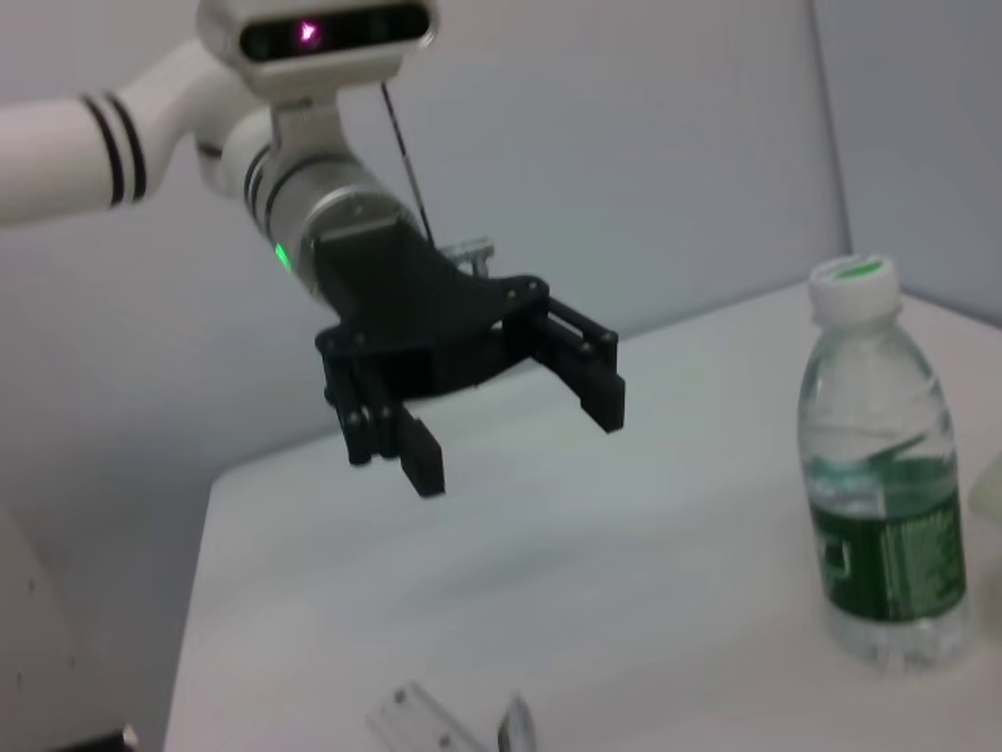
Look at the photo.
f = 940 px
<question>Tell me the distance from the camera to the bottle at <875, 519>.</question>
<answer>383mm</answer>
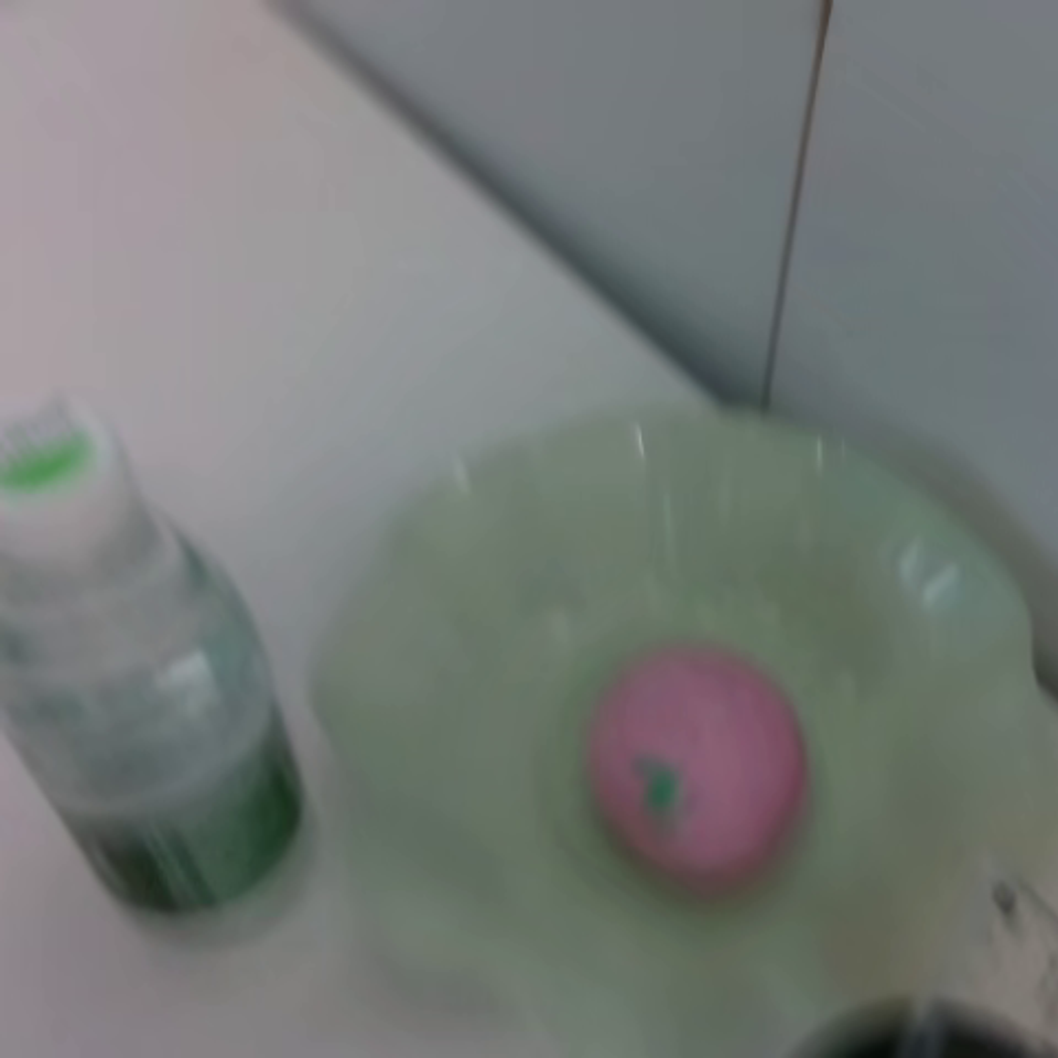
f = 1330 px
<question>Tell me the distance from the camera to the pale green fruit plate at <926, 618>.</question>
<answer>432mm</answer>
